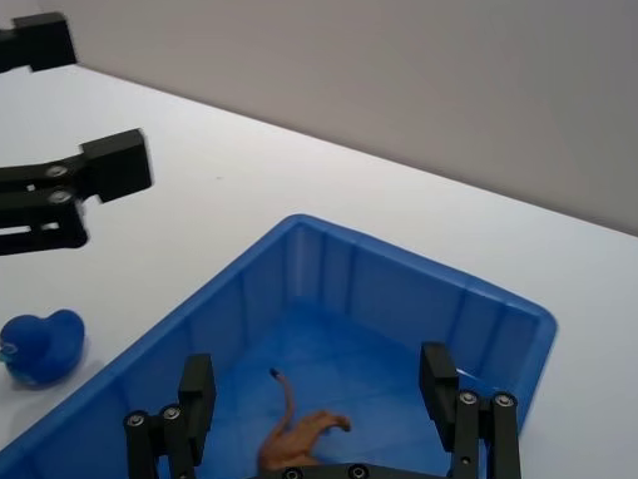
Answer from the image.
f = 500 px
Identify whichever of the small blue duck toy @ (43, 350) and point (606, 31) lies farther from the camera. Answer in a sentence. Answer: Between the small blue duck toy @ (43, 350) and point (606, 31), the object deeper in the scene is point (606, 31).
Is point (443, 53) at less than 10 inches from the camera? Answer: No
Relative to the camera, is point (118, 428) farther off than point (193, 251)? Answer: No
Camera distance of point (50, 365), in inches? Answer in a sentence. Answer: Measured from the camera, point (50, 365) is 11.6 inches away.
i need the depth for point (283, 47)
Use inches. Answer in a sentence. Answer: As far as I can tell, point (283, 47) is 22.1 inches from the camera.
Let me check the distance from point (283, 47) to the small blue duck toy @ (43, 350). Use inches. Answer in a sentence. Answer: The segment joining point (283, 47) and the small blue duck toy @ (43, 350) has a length of 16.3 inches.
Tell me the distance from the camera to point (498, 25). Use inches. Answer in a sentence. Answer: Looking through the camera, point (498, 25) is about 17.2 inches away.
